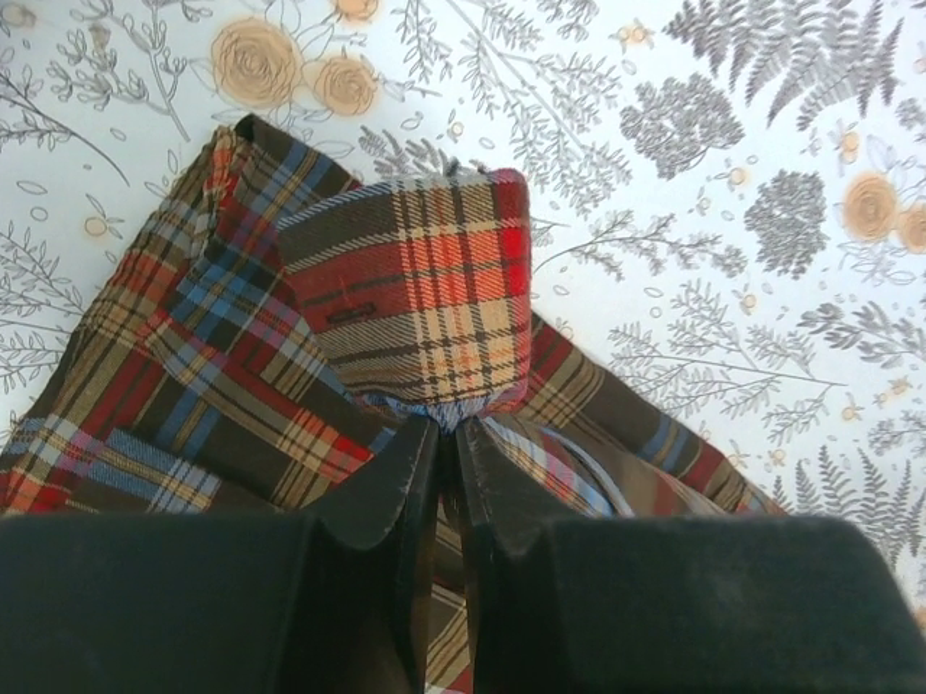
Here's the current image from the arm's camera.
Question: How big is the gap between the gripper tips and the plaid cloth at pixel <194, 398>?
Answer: ~6.4 inches.

